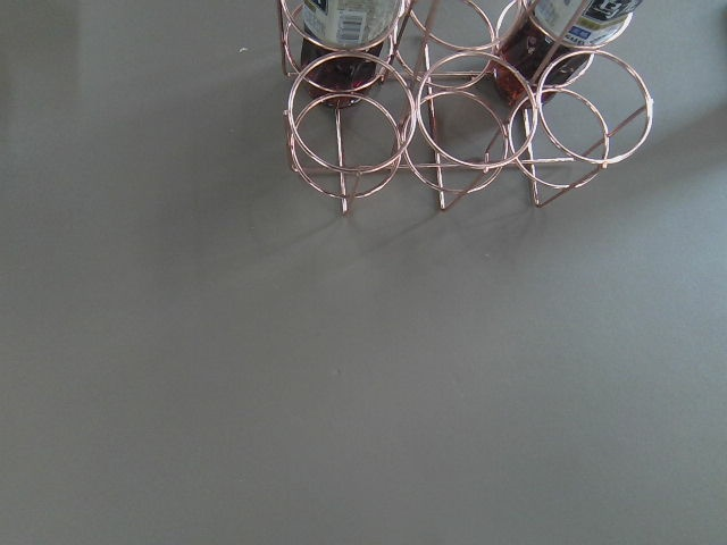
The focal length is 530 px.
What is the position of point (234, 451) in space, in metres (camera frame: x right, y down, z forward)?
(-0.103, 0.141, 0.423)

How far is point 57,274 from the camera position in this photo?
1.409 ft

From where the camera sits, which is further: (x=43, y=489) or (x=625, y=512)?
(x=625, y=512)

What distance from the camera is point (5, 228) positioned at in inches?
16.95

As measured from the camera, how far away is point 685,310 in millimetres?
482

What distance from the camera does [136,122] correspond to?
0.46 meters

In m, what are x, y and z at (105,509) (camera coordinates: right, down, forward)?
(-0.199, 0.180, 0.406)

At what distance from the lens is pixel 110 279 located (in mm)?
433

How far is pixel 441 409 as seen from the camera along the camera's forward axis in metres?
0.45

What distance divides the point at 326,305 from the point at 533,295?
0.602ft

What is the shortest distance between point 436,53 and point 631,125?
0.20 meters

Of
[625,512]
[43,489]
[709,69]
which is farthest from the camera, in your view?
[709,69]

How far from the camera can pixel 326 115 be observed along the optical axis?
1.560 ft

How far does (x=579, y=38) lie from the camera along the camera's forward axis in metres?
0.38

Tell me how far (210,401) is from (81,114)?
26.9cm

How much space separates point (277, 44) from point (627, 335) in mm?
411

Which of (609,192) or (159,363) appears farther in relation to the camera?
(609,192)

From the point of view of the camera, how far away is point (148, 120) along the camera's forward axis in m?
0.46

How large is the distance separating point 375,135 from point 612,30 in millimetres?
202

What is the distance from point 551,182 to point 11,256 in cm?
46.9

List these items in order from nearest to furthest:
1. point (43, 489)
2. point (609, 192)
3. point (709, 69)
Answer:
1. point (43, 489)
2. point (609, 192)
3. point (709, 69)

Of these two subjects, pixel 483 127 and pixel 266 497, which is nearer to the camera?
pixel 266 497

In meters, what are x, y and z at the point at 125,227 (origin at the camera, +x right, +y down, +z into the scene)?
(-0.199, -0.040, 0.441)
